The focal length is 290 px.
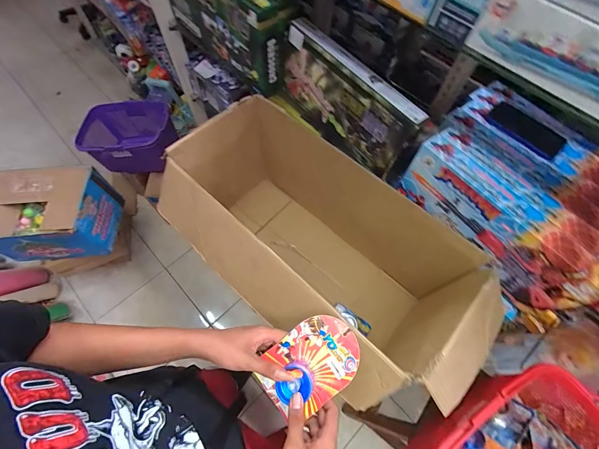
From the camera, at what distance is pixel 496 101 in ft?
2.165

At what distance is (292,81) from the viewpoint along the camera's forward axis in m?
0.849

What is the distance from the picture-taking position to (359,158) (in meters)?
0.793

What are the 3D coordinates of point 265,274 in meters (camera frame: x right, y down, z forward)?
(-0.068, 0.100, 0.591)

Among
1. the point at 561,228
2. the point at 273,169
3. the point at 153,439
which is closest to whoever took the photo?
the point at 153,439

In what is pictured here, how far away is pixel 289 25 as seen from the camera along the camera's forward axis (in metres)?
0.727

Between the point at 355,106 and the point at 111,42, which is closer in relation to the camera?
the point at 355,106

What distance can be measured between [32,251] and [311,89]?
3.961 feet

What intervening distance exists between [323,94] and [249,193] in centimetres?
37.1

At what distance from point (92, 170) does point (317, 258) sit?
95.8 centimetres

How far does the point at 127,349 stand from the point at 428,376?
0.457 m

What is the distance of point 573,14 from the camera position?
1.090 feet

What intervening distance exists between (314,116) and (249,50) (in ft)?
0.830

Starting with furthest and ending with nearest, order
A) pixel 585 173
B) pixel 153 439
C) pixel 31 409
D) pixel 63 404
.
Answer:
1. pixel 585 173
2. pixel 153 439
3. pixel 63 404
4. pixel 31 409

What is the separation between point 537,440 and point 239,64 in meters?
1.185

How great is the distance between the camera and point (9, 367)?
0.832ft

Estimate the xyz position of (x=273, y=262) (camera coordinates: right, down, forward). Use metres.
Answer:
(-0.051, 0.075, 0.576)

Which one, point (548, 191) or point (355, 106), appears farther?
point (355, 106)

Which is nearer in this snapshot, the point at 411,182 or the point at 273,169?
the point at 411,182

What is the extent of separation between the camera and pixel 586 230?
53.7cm

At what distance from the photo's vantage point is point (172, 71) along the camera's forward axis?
135.2 cm

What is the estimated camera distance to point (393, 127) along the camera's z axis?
66.3cm

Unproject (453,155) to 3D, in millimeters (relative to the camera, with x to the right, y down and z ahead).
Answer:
(312, -140, 596)
